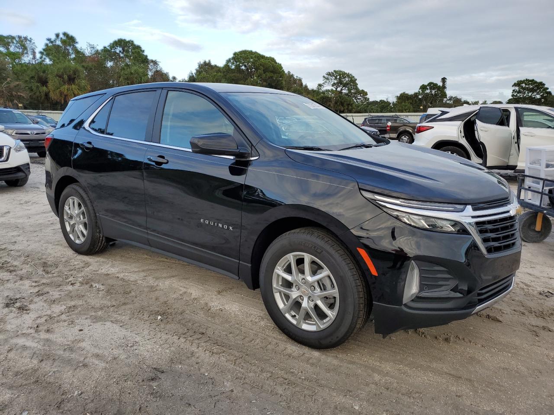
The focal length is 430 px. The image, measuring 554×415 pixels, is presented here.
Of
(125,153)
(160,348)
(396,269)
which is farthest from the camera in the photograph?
(125,153)

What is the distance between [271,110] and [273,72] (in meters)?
72.7

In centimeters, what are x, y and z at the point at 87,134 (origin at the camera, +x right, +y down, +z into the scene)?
(-195, -75, 438)

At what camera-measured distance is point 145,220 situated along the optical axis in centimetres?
378

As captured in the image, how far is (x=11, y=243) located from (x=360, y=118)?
124 ft

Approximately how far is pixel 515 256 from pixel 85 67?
226 feet

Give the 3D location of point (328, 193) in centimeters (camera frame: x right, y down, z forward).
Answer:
(32, -8, 265)

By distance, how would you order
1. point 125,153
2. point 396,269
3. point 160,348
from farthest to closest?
point 125,153
point 160,348
point 396,269

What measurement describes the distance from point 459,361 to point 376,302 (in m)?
0.78

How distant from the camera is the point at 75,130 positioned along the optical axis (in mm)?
4547

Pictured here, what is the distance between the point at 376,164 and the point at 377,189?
327 millimetres

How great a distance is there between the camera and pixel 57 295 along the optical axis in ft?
12.1

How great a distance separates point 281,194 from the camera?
2842 millimetres

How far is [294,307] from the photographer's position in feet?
9.63

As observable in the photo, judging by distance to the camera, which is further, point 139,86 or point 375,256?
point 139,86

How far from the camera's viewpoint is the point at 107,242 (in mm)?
4621

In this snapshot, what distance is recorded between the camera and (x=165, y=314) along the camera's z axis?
3.37 metres

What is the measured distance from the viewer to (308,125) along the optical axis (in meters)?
3.57

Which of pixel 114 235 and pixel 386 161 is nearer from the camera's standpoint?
pixel 386 161

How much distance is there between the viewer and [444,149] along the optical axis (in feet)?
33.4

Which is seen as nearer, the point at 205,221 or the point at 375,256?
the point at 375,256

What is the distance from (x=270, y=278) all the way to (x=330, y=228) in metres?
0.60

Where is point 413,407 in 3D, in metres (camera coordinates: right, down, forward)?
(0.74, 1.09, 2.33)
